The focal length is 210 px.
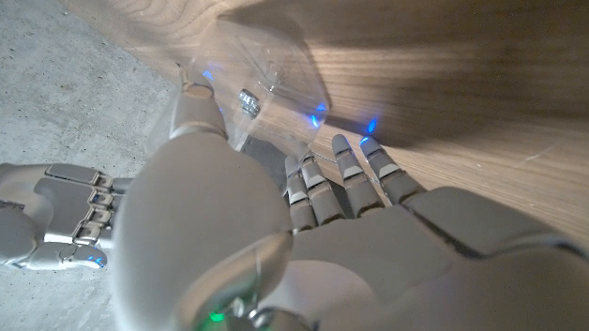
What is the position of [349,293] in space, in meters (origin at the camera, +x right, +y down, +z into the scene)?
(0.014, 0.031, 0.054)

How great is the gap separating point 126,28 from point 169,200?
1.583ft

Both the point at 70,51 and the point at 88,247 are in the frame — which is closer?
the point at 88,247

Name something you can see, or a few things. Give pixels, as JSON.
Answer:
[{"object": "glass", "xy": [266, 82]}]

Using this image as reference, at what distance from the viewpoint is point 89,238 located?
0.791ft

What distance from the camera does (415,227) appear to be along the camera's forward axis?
64 mm

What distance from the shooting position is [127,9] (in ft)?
0.883

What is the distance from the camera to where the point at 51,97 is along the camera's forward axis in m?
0.619

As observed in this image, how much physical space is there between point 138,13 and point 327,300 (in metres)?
0.349

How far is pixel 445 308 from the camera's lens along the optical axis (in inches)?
1.93

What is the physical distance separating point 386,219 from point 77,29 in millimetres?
943

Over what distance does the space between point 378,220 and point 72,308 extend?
4.461 feet

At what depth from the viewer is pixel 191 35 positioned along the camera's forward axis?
21.2 centimetres

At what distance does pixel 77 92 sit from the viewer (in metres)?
0.646

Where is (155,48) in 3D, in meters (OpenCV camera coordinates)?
(-0.253, -0.195, 0.376)

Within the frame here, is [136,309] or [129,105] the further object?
[129,105]

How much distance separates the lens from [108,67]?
2.191ft

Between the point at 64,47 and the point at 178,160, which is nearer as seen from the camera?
the point at 178,160
